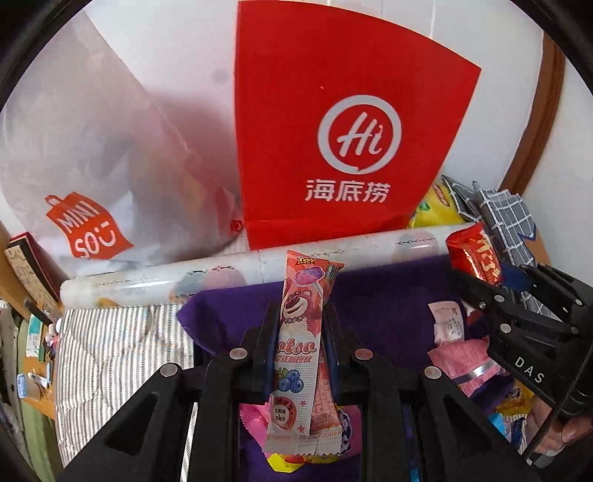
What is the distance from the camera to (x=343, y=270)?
23.4 cm

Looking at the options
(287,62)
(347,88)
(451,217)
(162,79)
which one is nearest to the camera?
(287,62)

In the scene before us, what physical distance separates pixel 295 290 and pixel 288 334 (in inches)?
0.94

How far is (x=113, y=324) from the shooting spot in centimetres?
19.2

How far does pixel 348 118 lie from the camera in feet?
0.563

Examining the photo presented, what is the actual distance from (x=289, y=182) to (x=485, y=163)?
51.1 centimetres

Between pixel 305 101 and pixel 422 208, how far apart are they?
0.243 metres

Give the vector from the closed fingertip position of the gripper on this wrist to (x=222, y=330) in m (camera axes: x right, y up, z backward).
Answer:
(-0.076, -0.041, -0.073)

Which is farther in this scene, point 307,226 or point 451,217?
point 451,217

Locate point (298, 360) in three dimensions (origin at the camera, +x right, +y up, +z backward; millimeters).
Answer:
(-1, -44, -86)

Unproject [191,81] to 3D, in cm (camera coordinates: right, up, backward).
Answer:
(-13.4, 20.9, -19.7)

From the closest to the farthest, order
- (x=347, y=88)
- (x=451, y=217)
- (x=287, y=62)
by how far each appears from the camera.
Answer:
(x=287, y=62) < (x=347, y=88) < (x=451, y=217)

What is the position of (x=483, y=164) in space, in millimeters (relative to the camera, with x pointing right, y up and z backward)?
(442, 214, -387)

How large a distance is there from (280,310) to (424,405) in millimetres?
75

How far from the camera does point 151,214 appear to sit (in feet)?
0.546

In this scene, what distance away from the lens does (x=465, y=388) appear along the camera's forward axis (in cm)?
15.5

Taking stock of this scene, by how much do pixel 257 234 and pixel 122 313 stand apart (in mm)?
196

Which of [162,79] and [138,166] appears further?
[162,79]

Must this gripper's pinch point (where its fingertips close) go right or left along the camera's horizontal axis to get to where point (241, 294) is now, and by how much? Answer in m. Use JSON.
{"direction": "left", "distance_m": 0.056}

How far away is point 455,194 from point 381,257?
26.3 centimetres

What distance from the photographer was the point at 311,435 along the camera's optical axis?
67mm

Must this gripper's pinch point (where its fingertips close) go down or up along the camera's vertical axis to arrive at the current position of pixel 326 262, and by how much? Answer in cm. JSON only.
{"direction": "up", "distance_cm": 2.9}

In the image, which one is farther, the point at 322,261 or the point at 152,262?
the point at 152,262

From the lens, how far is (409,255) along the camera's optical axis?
9.92 inches

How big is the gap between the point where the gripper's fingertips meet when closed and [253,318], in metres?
0.101

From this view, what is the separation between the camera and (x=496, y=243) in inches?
10.71

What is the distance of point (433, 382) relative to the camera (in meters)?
0.056
